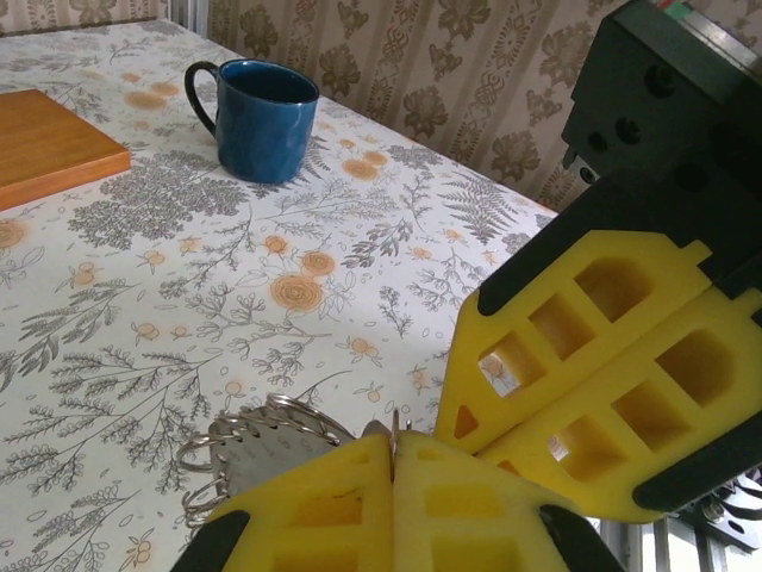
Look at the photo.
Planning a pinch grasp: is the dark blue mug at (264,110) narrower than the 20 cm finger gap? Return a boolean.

true

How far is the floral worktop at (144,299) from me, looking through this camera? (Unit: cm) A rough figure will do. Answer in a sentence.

I'd say 31 cm.

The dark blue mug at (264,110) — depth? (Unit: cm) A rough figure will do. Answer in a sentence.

Its depth is about 38 cm.

